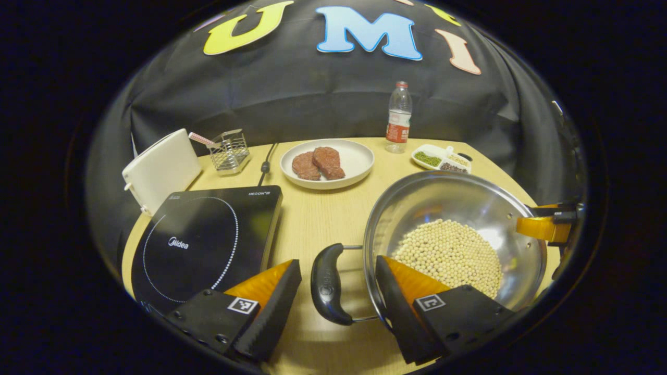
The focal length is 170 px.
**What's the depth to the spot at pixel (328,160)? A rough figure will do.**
Roughly 15 inches.

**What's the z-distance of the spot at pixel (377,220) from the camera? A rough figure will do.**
Depth: 6 inches.

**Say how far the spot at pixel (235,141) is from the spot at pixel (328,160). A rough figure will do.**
Just about 11 inches.

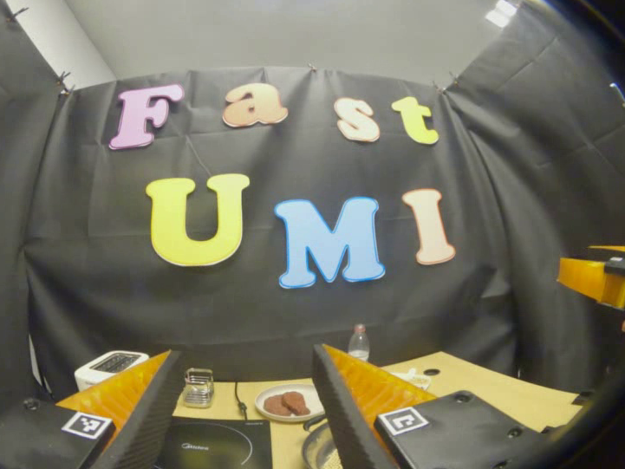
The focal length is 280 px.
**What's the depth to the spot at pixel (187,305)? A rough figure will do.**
Roughly 31 inches.

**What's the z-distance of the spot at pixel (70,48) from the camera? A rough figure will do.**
Depth: 40 inches.

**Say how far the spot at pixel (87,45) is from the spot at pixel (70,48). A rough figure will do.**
Just about 12 inches.

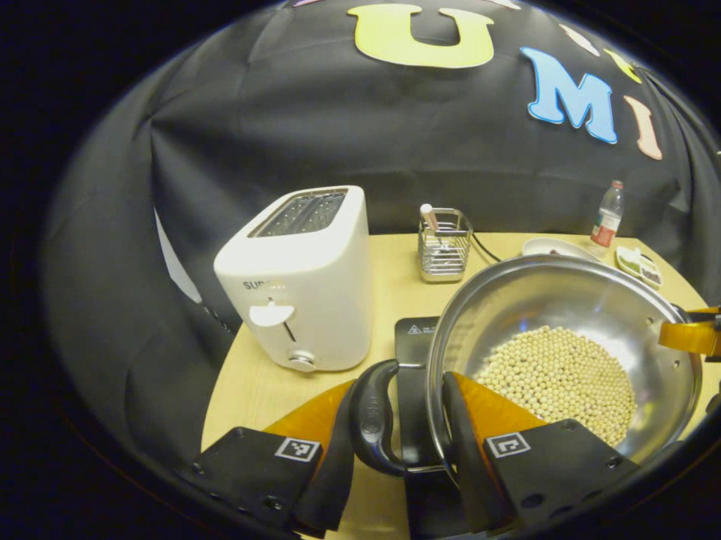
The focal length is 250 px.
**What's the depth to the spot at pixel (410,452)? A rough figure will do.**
Roughly 5 inches.

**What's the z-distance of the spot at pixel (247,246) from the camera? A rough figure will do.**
Depth: 8 inches.

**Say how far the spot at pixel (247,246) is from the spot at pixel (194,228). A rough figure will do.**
Just about 18 inches.

